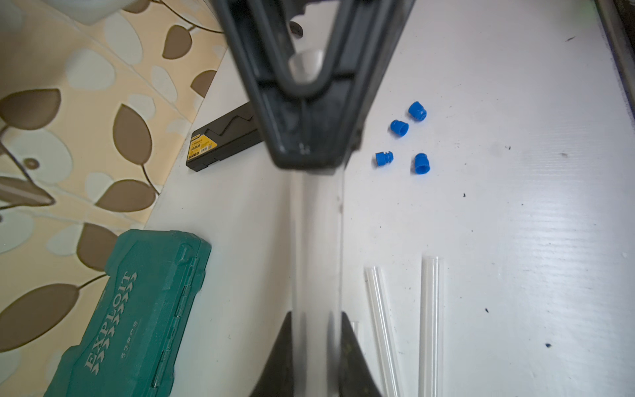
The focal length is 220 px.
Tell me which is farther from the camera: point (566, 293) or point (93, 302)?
point (93, 302)

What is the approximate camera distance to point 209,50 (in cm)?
62.1

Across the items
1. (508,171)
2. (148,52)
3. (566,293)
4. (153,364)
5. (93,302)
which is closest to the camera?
(566,293)

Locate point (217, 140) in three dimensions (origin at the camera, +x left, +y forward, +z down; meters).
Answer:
(0.191, 0.426, -0.104)

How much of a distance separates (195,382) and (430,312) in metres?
0.291

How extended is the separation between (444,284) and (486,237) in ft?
0.192

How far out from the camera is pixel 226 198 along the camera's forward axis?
1.276ft

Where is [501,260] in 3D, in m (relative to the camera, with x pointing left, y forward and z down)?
(-0.166, 0.200, 0.053)

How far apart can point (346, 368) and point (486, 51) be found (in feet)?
1.248

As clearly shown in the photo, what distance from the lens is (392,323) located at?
0.215m

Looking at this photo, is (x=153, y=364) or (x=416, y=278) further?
(x=153, y=364)

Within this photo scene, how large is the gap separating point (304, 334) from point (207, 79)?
712 millimetres

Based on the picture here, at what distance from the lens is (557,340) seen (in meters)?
0.168

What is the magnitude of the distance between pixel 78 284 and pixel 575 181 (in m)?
0.709

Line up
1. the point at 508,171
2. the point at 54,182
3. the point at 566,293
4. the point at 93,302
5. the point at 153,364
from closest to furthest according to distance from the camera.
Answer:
the point at 566,293, the point at 508,171, the point at 153,364, the point at 54,182, the point at 93,302

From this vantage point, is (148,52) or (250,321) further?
(148,52)

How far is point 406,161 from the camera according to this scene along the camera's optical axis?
274mm

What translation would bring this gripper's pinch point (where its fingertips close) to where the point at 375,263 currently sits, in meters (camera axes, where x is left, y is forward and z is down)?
(-0.064, 0.148, 0.017)

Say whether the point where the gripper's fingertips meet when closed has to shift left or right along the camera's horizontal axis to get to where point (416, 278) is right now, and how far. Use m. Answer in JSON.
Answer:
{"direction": "right", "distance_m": 0.099}

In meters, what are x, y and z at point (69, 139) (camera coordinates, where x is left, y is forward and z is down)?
(0.436, 0.389, -0.096)

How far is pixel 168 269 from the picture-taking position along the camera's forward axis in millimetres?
298

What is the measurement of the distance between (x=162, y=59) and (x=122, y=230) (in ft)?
1.227

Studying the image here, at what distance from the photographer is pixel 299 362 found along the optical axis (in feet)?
0.220

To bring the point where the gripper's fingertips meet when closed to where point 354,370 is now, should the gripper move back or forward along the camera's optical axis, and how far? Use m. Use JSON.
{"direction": "back", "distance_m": 0.036}

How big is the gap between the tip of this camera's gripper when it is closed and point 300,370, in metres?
0.030

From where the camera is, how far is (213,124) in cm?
45.3

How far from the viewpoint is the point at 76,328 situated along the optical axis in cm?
39.5
